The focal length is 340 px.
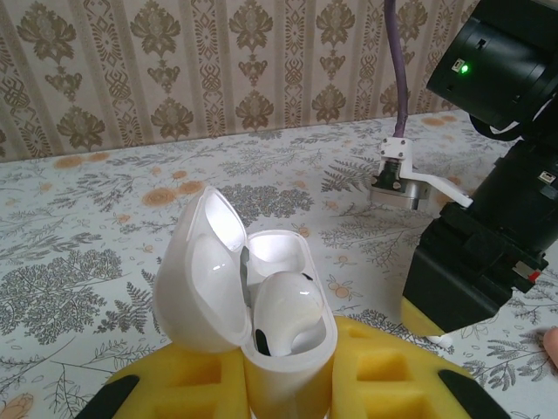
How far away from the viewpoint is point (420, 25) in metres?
0.60

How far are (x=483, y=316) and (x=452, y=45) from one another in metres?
0.17

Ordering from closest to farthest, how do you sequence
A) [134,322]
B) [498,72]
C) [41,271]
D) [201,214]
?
[201,214], [498,72], [134,322], [41,271]

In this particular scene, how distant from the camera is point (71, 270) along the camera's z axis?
32.7 cm

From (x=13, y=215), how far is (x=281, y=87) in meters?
0.43

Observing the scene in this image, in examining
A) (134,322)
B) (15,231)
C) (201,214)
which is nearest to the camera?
(201,214)

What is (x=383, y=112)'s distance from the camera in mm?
681

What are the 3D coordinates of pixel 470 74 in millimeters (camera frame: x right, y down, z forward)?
(114, -82, 204)

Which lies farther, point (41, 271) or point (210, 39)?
point (210, 39)

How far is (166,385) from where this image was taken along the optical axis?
6.2cm

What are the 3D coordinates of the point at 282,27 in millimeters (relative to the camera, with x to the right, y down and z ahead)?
(0, -291, 539)

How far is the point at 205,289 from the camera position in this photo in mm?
67

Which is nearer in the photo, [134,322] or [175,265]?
[175,265]

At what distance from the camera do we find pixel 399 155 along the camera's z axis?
0.817ft

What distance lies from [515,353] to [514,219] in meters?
0.12

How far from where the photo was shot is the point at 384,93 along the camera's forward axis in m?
0.66

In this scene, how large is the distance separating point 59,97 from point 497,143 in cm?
69.7

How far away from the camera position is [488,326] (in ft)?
0.92

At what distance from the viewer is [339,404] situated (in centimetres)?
5.6

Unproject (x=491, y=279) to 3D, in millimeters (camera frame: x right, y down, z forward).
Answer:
(129, 43, 207)

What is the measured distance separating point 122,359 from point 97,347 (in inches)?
0.98

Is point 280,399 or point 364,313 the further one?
point 364,313

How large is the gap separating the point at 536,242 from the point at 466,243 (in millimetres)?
47
